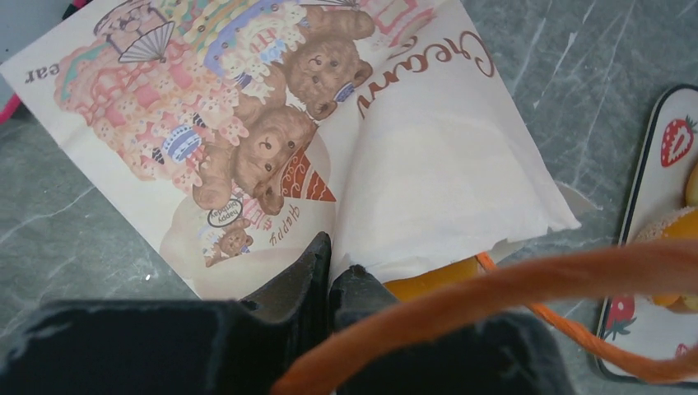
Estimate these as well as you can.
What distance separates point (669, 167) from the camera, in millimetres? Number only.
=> 422
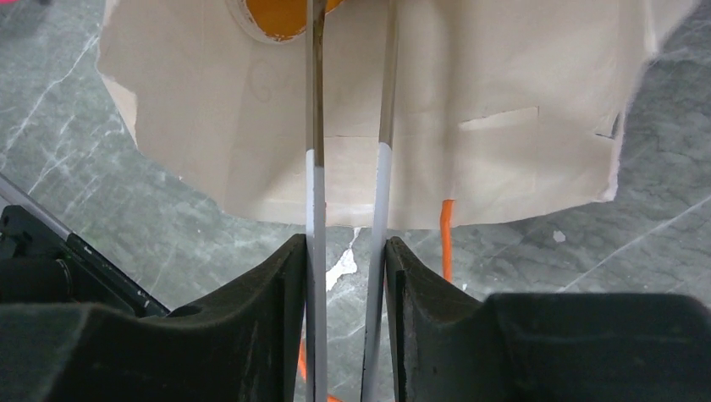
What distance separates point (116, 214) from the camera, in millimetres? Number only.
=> 350
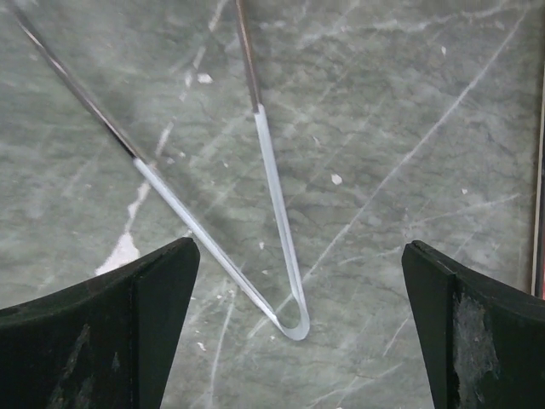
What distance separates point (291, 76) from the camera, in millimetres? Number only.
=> 257
